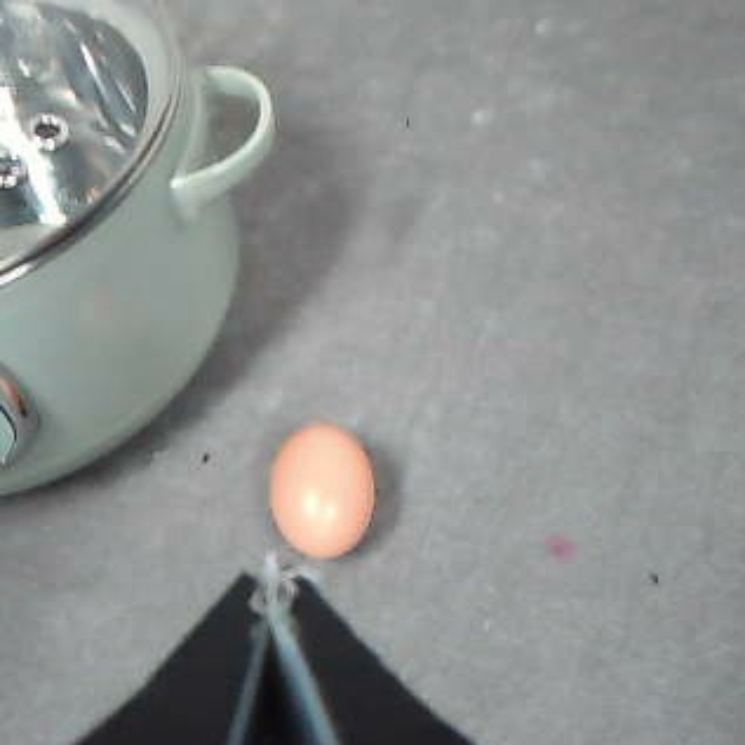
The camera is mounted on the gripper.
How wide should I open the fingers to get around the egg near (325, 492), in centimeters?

4.3 centimeters

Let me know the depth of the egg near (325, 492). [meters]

0.414 meters

